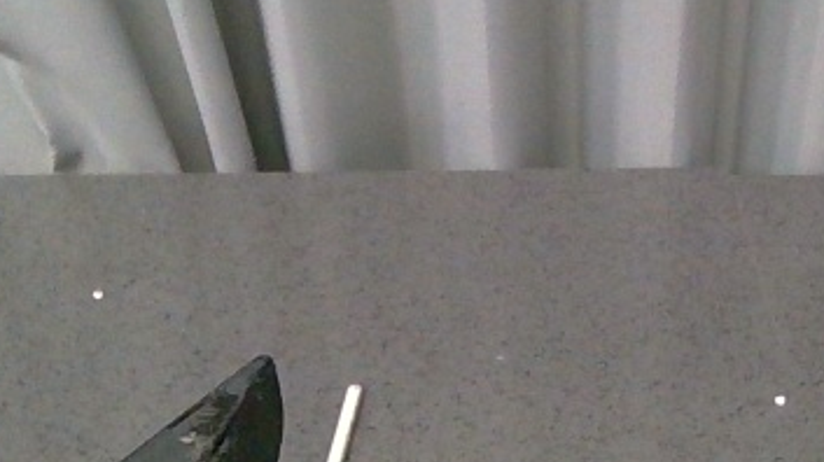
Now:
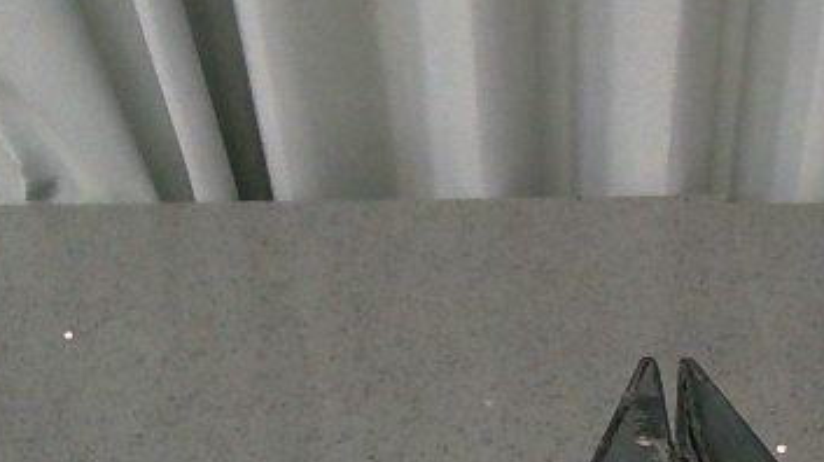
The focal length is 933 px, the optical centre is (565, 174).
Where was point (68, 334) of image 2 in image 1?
[98, 294]
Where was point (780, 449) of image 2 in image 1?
[779, 400]
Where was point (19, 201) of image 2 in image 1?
[48, 171]
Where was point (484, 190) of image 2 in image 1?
[494, 161]
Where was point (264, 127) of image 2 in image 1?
[283, 100]
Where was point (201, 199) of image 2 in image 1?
[222, 170]
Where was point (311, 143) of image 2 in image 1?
[328, 116]
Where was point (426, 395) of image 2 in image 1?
[440, 350]
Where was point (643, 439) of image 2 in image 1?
on the gripper
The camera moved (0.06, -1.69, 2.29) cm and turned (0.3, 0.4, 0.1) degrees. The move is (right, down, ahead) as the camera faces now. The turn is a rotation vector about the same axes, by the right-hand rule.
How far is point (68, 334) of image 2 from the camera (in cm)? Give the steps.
Same point in image 1: (98, 294)
Lens distortion: small
Without the rotation = (98, 294) rotated by (-0.3, -0.4, -0.1) degrees = (90, 300)
Shift in y = 300 − 334 = -34 px
Pixels from centre = 300 − 174 = 126 px
Depth = (focal length × move down − pixels from centre × move ahead) / shift = (933 × (-1.69) − 126 × 2.29) / (-34) = (-1576.77 − 288.54) / (-34) = -1865.31 / (-34) = 54.9 cm
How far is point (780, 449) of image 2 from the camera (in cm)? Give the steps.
Same point in image 1: (779, 400)
Lens distortion: small
Without the rotation = (779, 400) rotated by (-0.3, -0.4, -0.1) degrees = (773, 404)
Shift in y = 404 − 449 = -45 px
Pixels from centre = 404 − 174 = 230 px
Depth = (focal length × move down − pixels from centre × move ahead) / shift = (933 × (-1.69) − 230 × 2.29) / (-45) = (-1576.77 − 526.7) / (-45) = -2103.47 / (-45) = 46.7 cm
